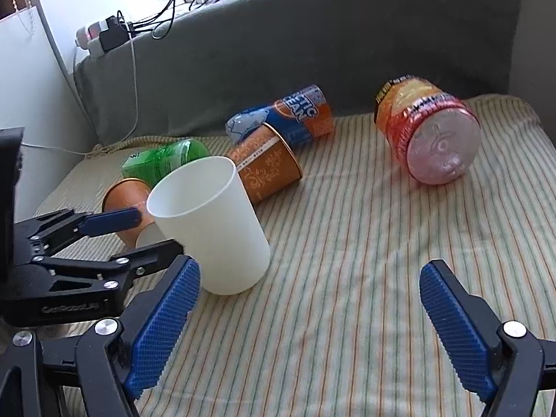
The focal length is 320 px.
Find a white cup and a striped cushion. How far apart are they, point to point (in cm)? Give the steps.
White cup: at (201, 207), depth ~ 20.0 cm
Striped cushion: at (309, 394), depth ~ 17.1 cm
Gap across the image ~ 13.7 cm
Depth gap = 20.0 - 17.1 = 2.9 cm
Distance = sqrt(gap across the image**2 + depth gap**2) = sqrt(13.7**2 + 2.9**2) = 14.0 cm
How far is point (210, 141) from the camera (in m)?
0.493
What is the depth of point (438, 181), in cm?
28.5
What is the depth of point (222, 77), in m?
0.490
